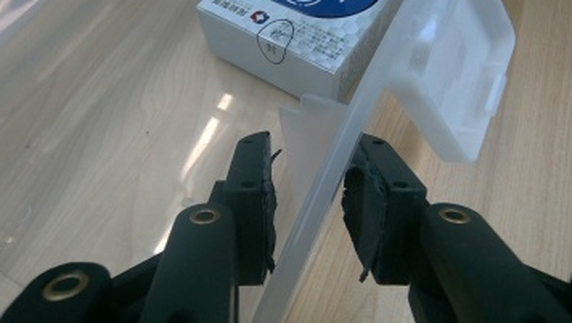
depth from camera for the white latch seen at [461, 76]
About 13.1cm

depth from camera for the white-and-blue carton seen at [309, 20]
About 18.3cm

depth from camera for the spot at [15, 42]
About 24.1cm

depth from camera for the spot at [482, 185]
About 17.8cm

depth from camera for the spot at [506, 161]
About 18.3cm

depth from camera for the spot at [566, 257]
About 16.0cm

